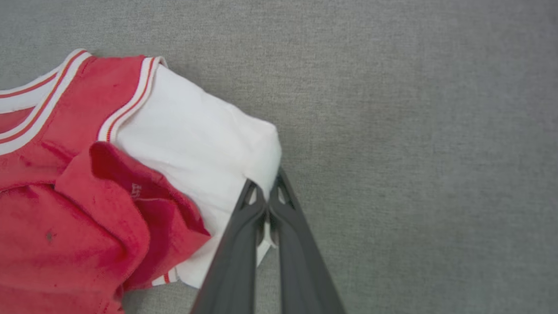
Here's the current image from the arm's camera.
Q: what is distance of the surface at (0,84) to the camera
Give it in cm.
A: 19.3
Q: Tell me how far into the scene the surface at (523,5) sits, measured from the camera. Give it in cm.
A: 16.7
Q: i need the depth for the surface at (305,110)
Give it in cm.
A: 16.3
